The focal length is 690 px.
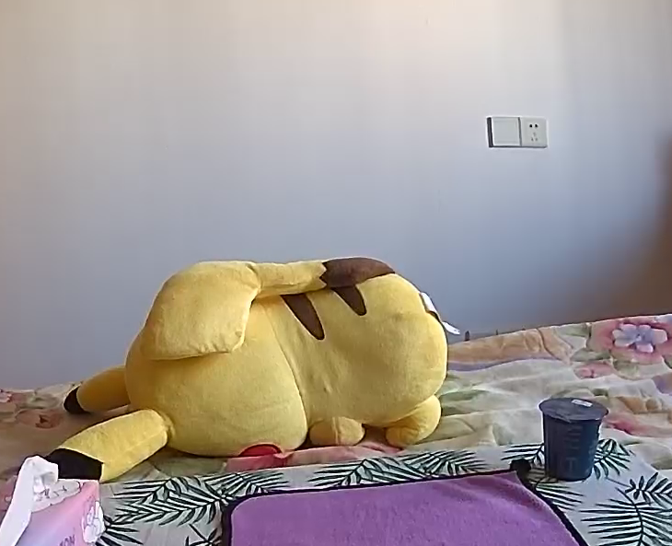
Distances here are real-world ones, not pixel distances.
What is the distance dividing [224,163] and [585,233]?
39.96 inches

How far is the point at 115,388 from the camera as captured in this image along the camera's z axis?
873mm

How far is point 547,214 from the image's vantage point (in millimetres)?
1868

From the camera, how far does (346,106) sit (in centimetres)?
177.0

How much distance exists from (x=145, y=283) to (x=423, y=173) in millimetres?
785

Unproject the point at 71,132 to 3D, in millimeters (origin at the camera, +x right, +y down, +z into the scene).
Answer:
(-680, -393, 1688)

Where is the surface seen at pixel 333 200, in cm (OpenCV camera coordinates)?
(-0.5, -19.1, 179.7)

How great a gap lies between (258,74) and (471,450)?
130.1cm

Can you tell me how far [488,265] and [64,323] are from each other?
115.9 cm

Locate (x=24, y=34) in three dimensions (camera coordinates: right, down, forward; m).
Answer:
(-0.811, -0.678, 1.636)

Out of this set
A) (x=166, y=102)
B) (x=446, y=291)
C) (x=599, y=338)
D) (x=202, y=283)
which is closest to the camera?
(x=202, y=283)

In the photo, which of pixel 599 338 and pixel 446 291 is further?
pixel 446 291

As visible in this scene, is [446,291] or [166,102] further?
[446,291]

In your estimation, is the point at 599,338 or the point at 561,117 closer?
the point at 599,338

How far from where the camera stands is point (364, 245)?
182.0 cm

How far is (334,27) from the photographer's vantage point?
68.52 inches

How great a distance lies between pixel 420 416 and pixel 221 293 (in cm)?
27.7

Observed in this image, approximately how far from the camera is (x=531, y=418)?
83.1 cm

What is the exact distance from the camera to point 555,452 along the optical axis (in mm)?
618

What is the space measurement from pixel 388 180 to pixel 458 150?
0.686 feet

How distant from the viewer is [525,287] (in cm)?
188.6

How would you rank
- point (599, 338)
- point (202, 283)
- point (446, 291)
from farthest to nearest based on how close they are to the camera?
point (446, 291)
point (599, 338)
point (202, 283)

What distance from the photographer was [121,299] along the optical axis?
5.771 feet
